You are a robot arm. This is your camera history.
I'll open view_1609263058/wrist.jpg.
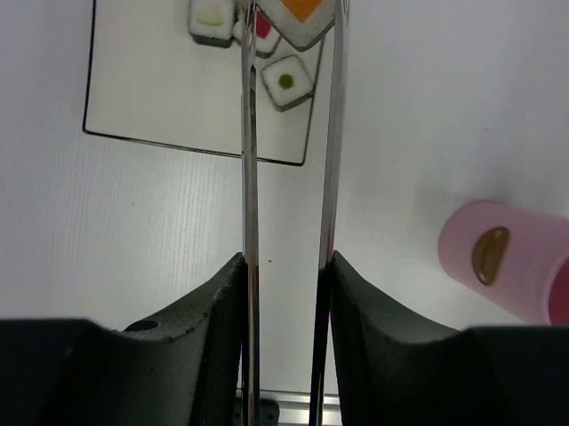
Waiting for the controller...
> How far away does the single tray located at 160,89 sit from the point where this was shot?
around 34.3 centimeters
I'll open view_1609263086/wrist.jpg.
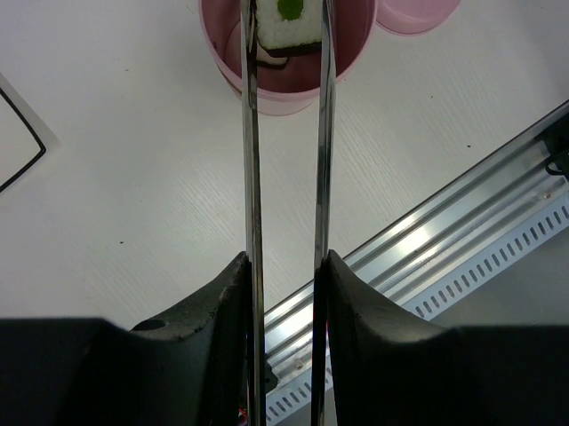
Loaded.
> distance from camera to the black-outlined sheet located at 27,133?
around 34.0 centimeters
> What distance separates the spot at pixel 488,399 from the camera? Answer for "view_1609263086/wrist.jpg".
around 3.0 centimeters
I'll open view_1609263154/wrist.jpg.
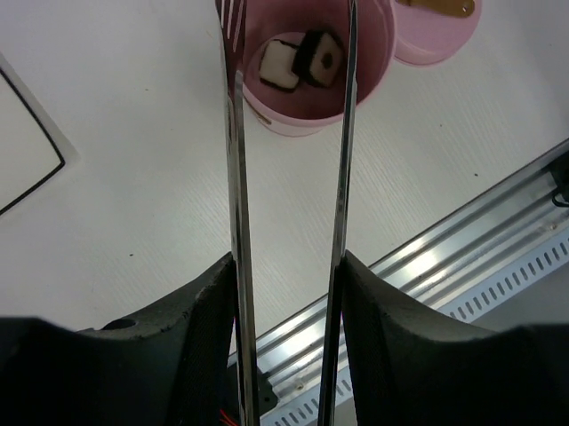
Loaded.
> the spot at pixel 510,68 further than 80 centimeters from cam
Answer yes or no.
no
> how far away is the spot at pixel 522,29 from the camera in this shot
around 36.7 centimeters
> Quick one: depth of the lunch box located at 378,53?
around 23.5 centimeters
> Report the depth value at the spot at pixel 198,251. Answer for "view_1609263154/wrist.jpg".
around 38.7 centimeters
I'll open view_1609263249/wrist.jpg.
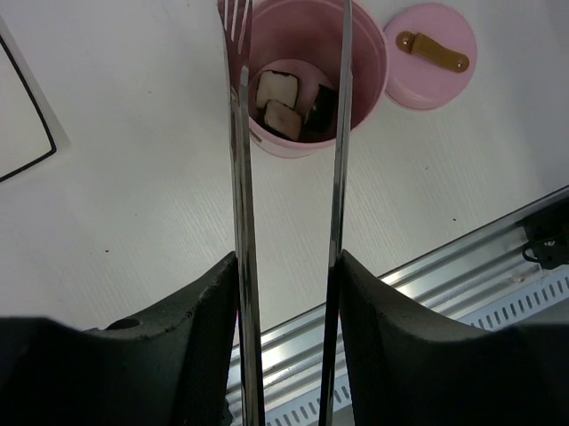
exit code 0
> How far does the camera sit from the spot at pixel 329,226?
around 39.7 centimeters
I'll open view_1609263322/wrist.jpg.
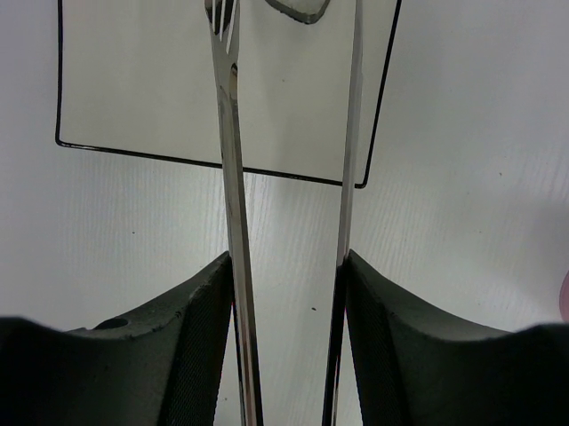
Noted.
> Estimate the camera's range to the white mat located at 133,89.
around 24.3 centimeters
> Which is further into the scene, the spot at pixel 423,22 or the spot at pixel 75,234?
the spot at pixel 75,234
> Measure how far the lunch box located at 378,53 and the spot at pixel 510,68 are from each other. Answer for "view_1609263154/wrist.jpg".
around 23.1 centimeters
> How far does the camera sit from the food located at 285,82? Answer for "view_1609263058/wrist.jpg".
around 33.1 centimeters
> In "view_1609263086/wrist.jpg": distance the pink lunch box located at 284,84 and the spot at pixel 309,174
around 9.6 centimeters
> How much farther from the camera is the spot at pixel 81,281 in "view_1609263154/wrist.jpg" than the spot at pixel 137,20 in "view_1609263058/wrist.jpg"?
5.5 centimeters
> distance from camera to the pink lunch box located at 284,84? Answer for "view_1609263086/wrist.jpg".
around 34.6 centimeters
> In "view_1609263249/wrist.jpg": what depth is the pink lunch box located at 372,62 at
around 25.0 centimeters
